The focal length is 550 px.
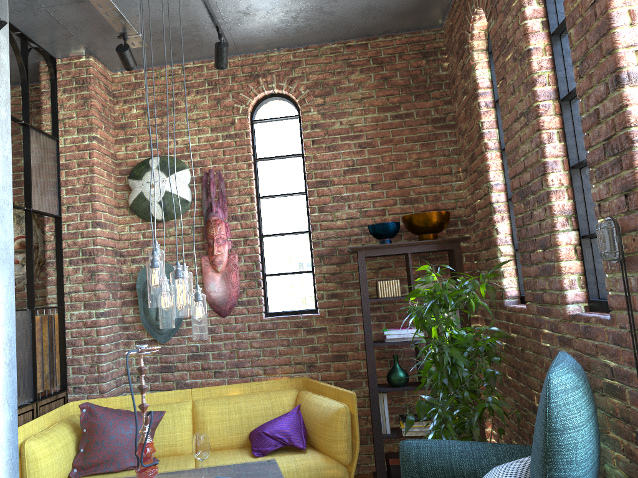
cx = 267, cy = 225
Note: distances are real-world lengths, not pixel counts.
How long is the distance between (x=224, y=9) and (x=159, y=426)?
9.32ft

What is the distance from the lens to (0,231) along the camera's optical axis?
2974 mm

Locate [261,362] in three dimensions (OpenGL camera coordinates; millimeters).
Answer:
(-39, -1036, -4126)

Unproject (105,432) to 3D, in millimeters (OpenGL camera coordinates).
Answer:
(-993, -1286, -3391)

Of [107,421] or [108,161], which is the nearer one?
[107,421]

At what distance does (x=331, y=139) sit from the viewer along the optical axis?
167 inches

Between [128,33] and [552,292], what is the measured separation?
2956mm

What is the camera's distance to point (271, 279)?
431cm

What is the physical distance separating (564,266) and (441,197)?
5.64 ft

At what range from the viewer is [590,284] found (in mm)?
2364

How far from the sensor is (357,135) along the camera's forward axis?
421 cm

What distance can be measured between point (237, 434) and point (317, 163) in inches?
80.6

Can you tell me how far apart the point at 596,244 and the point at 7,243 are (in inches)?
115

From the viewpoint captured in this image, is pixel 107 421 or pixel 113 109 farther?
pixel 113 109

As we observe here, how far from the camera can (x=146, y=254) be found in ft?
14.3

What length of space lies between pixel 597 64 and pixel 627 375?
1.08 meters

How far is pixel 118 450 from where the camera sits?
3373mm

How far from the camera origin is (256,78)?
172 inches

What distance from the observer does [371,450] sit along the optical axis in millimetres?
3951

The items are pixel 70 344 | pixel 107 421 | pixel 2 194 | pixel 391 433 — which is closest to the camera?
pixel 2 194

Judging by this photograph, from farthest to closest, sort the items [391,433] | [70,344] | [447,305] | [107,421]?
1. [70,344]
2. [391,433]
3. [107,421]
4. [447,305]

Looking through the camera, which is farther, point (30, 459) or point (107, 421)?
point (107, 421)

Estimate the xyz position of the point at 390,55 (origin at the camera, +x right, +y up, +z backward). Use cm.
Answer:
(95, 132, -425)
